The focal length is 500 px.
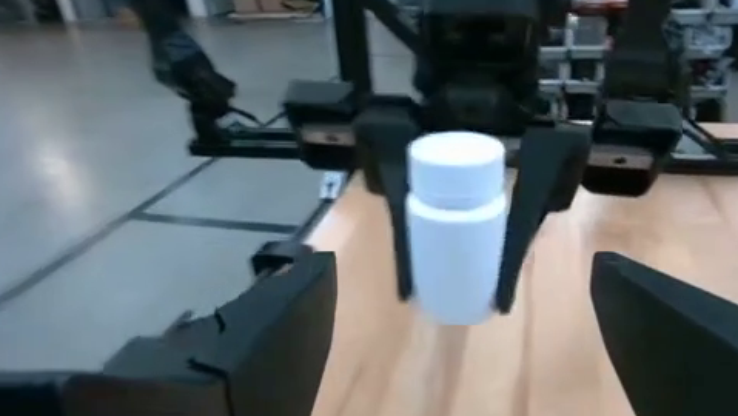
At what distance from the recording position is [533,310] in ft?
1.307

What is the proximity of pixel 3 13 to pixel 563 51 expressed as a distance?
21.516ft

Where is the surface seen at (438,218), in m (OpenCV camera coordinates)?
(0.025, 0.004, 0.180)

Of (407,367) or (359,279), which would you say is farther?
(359,279)

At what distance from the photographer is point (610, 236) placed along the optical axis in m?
0.477

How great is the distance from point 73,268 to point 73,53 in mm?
4526

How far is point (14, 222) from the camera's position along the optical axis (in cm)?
256.8

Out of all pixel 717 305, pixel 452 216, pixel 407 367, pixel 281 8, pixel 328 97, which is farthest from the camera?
pixel 281 8

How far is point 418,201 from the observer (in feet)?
0.613

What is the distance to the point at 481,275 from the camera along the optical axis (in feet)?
0.618

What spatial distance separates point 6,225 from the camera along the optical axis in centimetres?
255.9

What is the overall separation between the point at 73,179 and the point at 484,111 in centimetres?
328.1

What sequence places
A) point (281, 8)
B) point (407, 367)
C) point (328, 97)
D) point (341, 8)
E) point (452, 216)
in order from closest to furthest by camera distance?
point (452, 216) < point (328, 97) < point (407, 367) < point (341, 8) < point (281, 8)

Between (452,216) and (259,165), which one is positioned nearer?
(452,216)

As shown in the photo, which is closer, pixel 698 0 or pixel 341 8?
pixel 341 8

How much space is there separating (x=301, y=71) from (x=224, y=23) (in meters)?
2.423

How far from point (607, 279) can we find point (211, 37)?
6.076 m

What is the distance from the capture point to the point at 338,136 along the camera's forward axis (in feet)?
0.834

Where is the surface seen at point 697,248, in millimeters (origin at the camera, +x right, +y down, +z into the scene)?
(309, 39, 443)

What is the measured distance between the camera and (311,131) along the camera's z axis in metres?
0.253

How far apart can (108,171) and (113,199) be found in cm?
42.0

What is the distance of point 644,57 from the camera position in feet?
1.673

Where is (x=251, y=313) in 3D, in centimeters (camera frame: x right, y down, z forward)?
(-1.7, 1.6, 7.7)
